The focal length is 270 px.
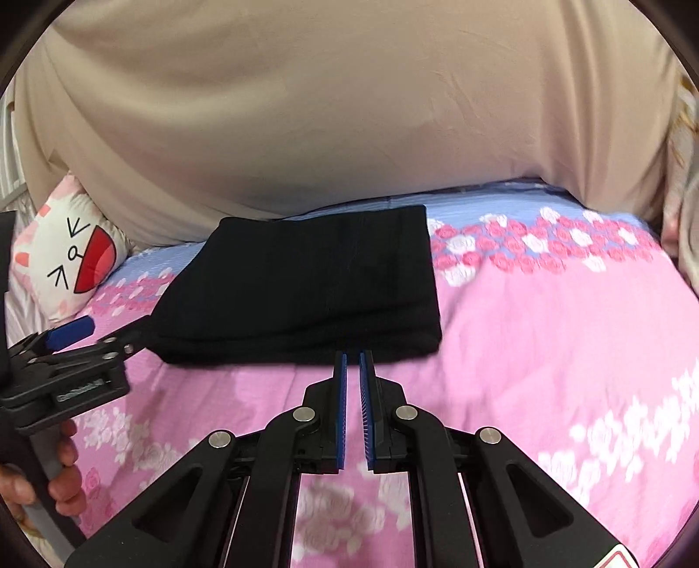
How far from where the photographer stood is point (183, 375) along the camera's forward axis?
24.8cm

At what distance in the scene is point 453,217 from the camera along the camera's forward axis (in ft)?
1.272

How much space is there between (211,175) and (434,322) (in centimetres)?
40.3

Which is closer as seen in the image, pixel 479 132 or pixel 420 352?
pixel 420 352

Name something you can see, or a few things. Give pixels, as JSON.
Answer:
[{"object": "pants", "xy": [306, 283]}]

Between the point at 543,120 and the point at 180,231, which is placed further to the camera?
the point at 180,231

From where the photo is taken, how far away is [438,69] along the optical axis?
0.761ft

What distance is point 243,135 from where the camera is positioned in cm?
30.7

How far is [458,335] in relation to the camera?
0.764 feet

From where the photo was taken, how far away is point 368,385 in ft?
0.312

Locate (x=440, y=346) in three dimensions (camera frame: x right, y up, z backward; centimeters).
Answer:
(7.9, -4.8, -22.5)

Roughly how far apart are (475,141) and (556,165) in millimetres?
164

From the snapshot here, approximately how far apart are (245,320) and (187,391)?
111mm

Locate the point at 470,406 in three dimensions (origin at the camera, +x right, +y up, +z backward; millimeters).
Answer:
(89, -85, -173)

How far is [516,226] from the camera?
1.121 ft

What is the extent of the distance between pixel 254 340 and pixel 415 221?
0.204 meters

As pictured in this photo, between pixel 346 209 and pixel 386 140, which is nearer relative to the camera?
pixel 386 140

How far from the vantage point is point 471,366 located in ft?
0.656
